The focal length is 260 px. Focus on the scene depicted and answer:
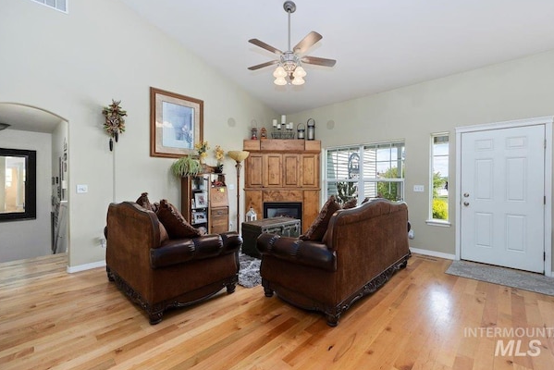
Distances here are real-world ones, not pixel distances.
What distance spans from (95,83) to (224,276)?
3.42 m

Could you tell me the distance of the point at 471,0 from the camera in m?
2.82

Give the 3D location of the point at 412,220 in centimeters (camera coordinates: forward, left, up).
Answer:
(458, -245, -64)

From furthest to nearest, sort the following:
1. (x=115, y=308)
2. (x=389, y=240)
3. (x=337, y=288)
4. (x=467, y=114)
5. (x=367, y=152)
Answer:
1. (x=367, y=152)
2. (x=467, y=114)
3. (x=389, y=240)
4. (x=115, y=308)
5. (x=337, y=288)

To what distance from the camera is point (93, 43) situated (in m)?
3.80

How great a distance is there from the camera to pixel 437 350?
6.26ft

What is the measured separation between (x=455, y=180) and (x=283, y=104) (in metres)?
3.88

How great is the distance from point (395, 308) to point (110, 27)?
211 inches

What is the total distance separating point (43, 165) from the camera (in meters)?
6.07

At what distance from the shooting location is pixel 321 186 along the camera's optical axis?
598cm

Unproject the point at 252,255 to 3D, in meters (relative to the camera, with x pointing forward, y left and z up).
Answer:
(4.09, 0.39, -1.12)

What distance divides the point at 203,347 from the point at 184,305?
2.08 feet

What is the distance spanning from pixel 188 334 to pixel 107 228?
198cm

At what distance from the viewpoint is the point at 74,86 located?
3684 mm

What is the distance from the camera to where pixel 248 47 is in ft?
14.3

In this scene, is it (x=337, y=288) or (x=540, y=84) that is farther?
(x=540, y=84)

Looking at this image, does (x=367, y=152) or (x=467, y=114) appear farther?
(x=367, y=152)

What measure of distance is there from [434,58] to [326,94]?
2011mm

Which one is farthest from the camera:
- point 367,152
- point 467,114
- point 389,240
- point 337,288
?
point 367,152

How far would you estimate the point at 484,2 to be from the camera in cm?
282

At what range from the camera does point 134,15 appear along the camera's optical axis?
4180 mm

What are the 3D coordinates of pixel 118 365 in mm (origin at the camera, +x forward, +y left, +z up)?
(1782, 1083, -1240)

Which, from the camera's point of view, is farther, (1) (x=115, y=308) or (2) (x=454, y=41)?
(2) (x=454, y=41)
